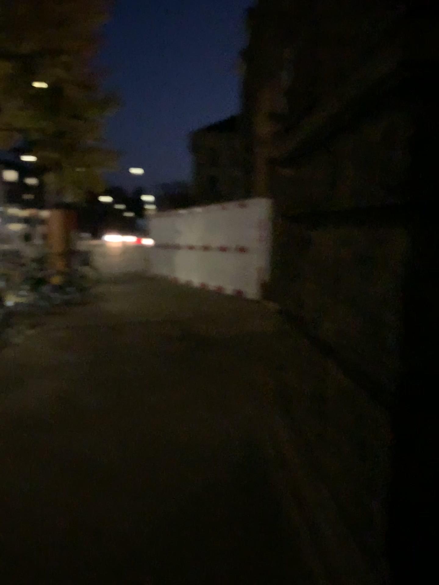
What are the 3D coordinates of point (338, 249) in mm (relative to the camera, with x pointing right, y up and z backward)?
(457, 141, -1887)

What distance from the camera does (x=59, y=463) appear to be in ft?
9.48

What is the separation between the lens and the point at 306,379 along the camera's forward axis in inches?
93.9

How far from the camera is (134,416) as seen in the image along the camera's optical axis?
12.0ft

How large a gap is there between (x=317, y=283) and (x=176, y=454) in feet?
4.96

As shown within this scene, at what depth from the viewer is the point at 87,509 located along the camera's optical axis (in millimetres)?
2400

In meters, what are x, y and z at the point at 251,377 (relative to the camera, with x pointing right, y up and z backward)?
(0.31, -0.87, -4.73)

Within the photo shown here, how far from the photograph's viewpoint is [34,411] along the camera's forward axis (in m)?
3.78

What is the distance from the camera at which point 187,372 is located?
488cm

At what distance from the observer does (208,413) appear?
373 cm

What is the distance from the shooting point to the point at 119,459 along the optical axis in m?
2.94

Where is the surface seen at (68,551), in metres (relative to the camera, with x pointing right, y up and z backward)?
(-0.63, -1.12, -2.09)

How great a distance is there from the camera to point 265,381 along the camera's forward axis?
4.53 meters

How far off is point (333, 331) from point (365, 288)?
381 millimetres
